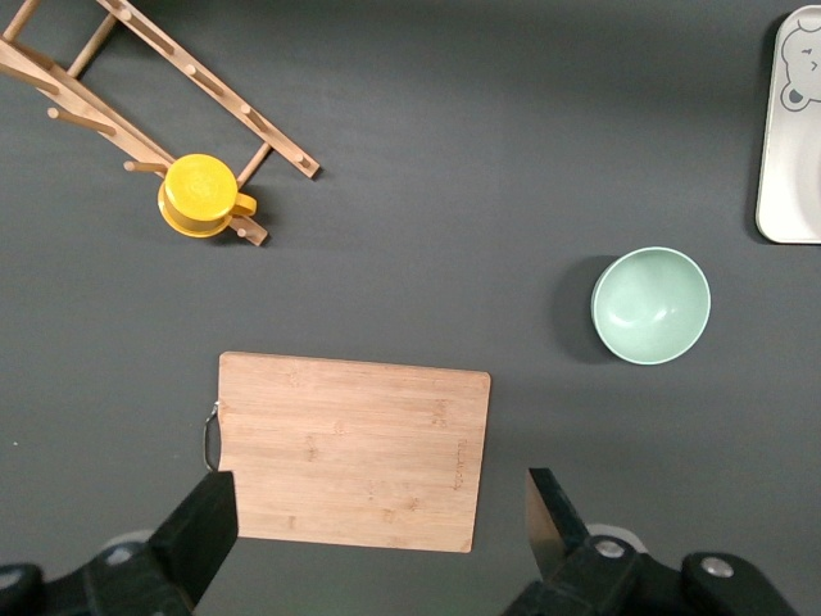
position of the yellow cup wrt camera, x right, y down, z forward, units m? (-0.209, -0.113, 0.483)
